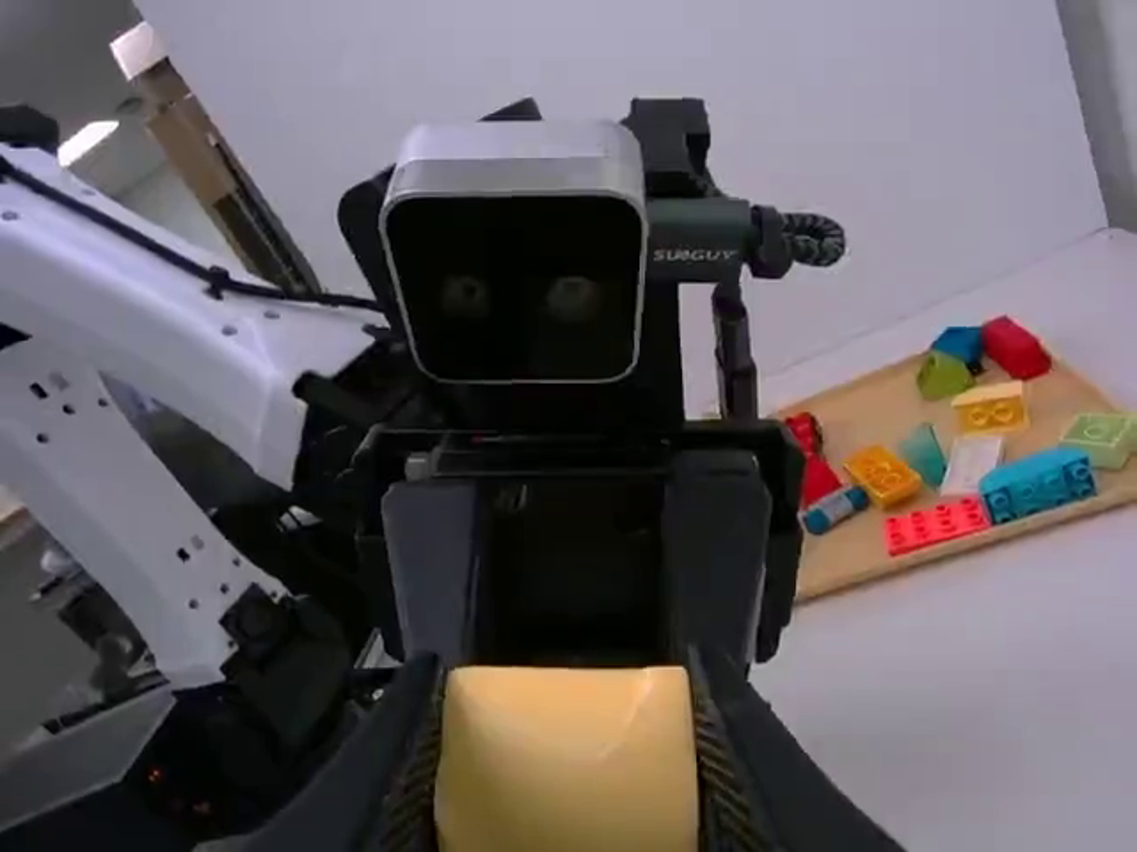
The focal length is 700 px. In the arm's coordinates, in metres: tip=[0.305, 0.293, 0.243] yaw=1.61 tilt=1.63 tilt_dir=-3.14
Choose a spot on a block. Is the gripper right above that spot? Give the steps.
Block: pixel (569, 765)
Going straight down, the gripper lands at: (575, 689)
Offset right in the picture ~ -0.001 m
Offset up in the picture ~ -0.012 m
Picture right, in the arm's axes = (cos(yaw), sin(yaw)) = (cos(1.61), sin(1.61)) = (-0.039, 0.999)
Picture up, in the arm's axes = (-sin(yaw), cos(yaw)) = (-0.999, -0.039)
Move = offset right * picture right + offset up * picture up = -0.001 * (-0.039, 0.999) + (-0.012) * (-0.999, -0.039) = (0.012, -0.001) m
Target = tip + move = (0.305, 0.293) + (0.012, -0.001) = (0.317, 0.292) m
Length of the move = sqrt(0.012**2 + (-0.001)**2) = 0.012 m
Lined up (within 0.02 m)? 0.012 < 0.02, so yes
